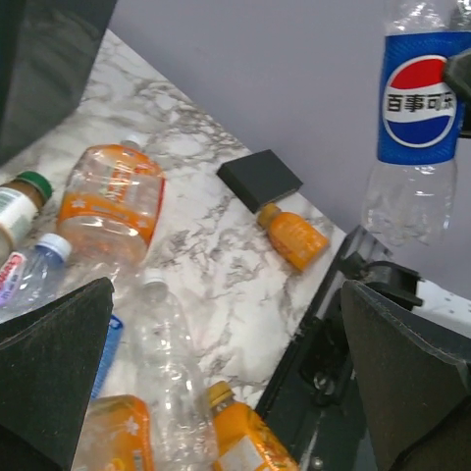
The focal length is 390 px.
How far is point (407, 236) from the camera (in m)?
0.274
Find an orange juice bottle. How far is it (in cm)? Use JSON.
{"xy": [293, 237], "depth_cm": 59.5}
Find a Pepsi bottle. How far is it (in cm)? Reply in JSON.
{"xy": [409, 198], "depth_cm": 25.9}
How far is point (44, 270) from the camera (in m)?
0.371
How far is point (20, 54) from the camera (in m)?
0.346
